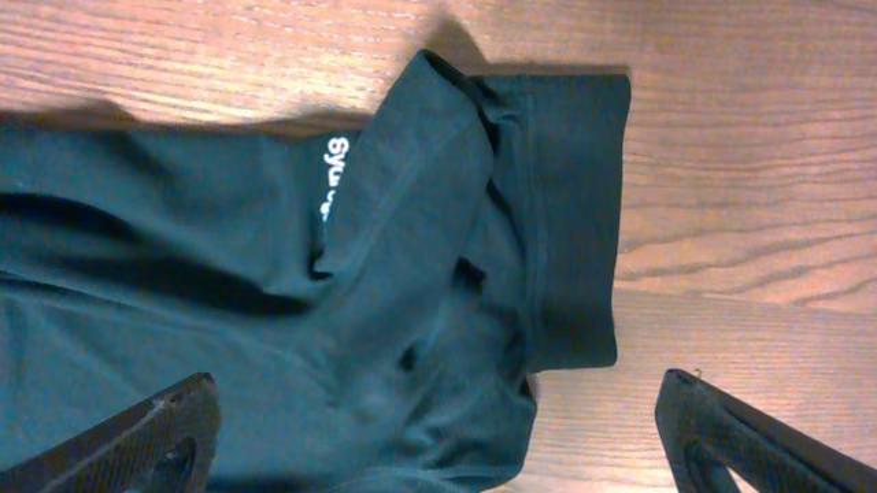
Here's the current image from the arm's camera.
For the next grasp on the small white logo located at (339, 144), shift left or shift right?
Left.
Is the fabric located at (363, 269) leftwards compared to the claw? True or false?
True.
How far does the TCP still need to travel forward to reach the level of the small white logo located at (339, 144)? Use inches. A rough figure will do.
7 in.
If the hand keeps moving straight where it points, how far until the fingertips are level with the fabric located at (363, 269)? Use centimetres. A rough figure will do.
19 cm.
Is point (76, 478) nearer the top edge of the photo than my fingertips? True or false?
False.
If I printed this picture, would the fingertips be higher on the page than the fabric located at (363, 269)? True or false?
False.
